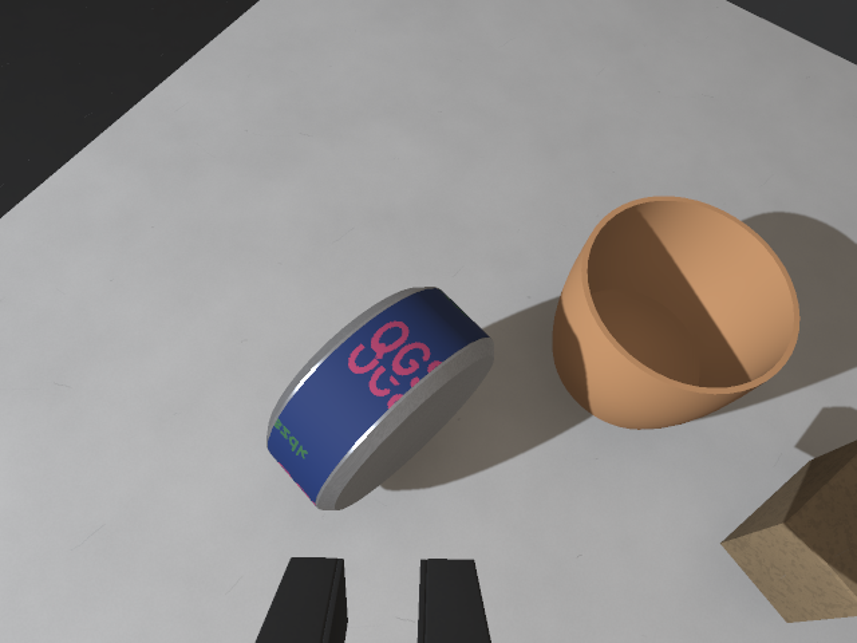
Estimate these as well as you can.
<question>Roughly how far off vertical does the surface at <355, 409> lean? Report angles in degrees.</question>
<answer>62°</answer>
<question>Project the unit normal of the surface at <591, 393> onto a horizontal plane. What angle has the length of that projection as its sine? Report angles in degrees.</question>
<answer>82°</answer>
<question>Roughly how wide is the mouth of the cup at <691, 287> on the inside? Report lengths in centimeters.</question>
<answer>8.1 cm</answer>
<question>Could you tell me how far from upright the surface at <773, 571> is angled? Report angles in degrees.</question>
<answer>0°</answer>
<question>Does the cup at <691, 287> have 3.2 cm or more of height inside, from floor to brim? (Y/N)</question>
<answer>Y</answer>
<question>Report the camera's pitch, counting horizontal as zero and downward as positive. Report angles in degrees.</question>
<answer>62°</answer>
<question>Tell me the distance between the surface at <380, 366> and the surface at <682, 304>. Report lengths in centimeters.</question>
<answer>17.7 cm</answer>
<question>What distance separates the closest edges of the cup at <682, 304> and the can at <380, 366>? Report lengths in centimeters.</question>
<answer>3.5 cm</answer>
